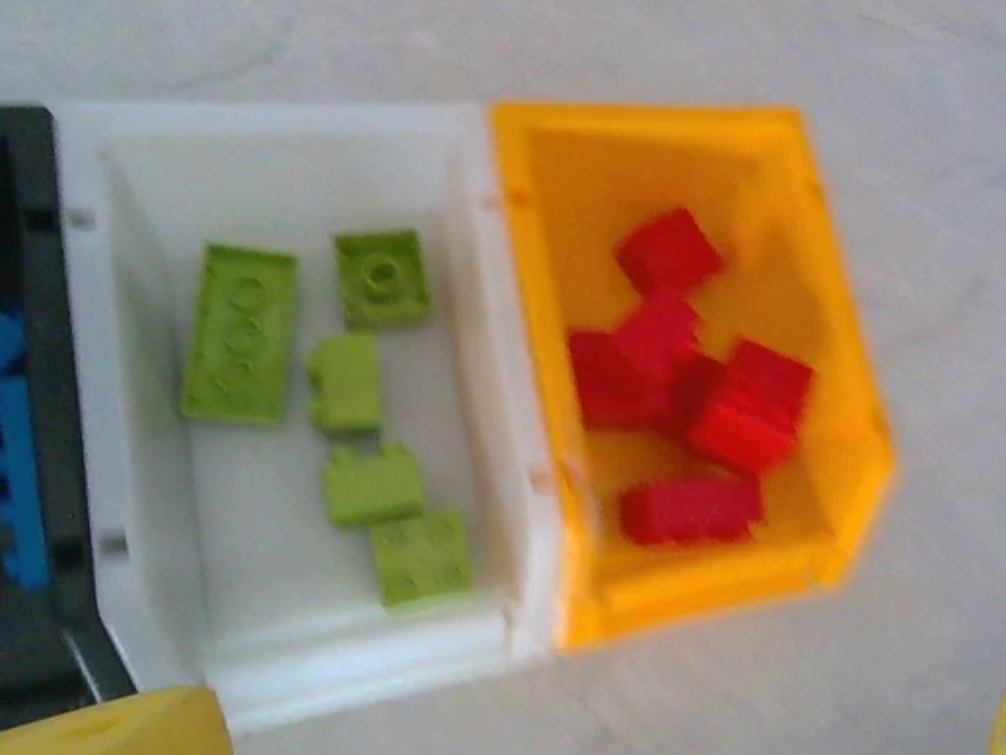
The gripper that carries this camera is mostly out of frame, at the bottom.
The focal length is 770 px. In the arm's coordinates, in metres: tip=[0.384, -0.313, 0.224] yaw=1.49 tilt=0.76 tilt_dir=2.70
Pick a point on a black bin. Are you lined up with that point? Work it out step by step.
Black bin: at (34, 259)
Spot straight below the gripper: (441, 665)
Offset right in the image ≈ -0.116 m
Offset up in the image ≈ 0.106 m
Image right, in the arm's axes = (cos(yaw), sin(yaw)) = (cos(1.49), sin(1.49)) = (0.081, 0.997)
Image up, in the arm's axes = (-sin(yaw), cos(yaw)) = (-0.997, 0.081)
Move = offset right · image right + offset up · image up = -0.116 · (0.081, 0.997) + 0.106 · (-0.997, 0.081) = (-0.115, -0.107) m
New position = tip + move = (0.384, -0.313) + (-0.115, -0.107) = (0.269, -0.420) m
Length of the move = √((-0.115)² + (-0.107)²) = 0.157 m
Lined up (within 0.02 m)? 0.157 ≥ 0.02, so no
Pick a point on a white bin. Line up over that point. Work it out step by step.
White bin: at (487, 357)
Spot straight below the gripper: (441, 665)
Offset right in the image ≈ 0.006 m
Offset up in the image ≈ 0.096 m
Image right, in the arm's axes = (cos(yaw), sin(yaw)) = (cos(1.49), sin(1.49)) = (0.081, 0.997)
Image up, in the arm's axes = (-sin(yaw), cos(yaw)) = (-0.997, 0.081)
Move = offset right · image right + offset up · image up = 0.006 · (0.081, 0.997) + 0.096 · (-0.997, 0.081) = (-0.095, 0.014) m
New position = tip + move = (0.384, -0.313) + (-0.095, 0.014) = (0.289, -0.299) m
Length of the move = √((-0.095)² + 0.014²) = 0.096 m
Already lined up (within 0.02 m)? 0.096 ≥ 0.02, so no
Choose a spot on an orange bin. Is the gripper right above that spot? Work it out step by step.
Orange bin: at (847, 493)
Spot straight below the gripper: (441, 665)
Offset right in the image ≈ 0.140 m
Offset up in the image ≈ 0.059 m
Image right, in the arm's axes = (cos(yaw), sin(yaw)) = (cos(1.49), sin(1.49)) = (0.081, 0.997)
Image up, in the arm's axes = (-sin(yaw), cos(yaw)) = (-0.997, 0.081)
Move = offset right · image right + offset up · image up = 0.140 · (0.081, 0.997) + 0.059 · (-0.997, 0.081) = (-0.047, 0.144) m
New position = tip + move = (0.384, -0.313) + (-0.047, 0.144) = (0.337, -0.169) m
Length of the move = √((-0.047)² + 0.144²) = 0.151 m
Lined up (within 0.02 m)? 0.151 ≥ 0.02, so no
